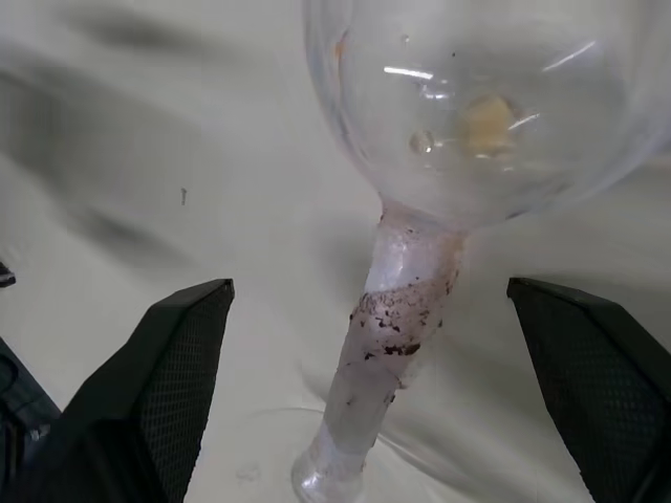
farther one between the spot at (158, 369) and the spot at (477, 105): spot at (477, 105)
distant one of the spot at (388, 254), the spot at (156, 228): spot at (156, 228)
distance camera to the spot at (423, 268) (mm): 95
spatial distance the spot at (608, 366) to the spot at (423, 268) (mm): 40
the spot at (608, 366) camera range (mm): 68
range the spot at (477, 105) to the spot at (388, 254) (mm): 37
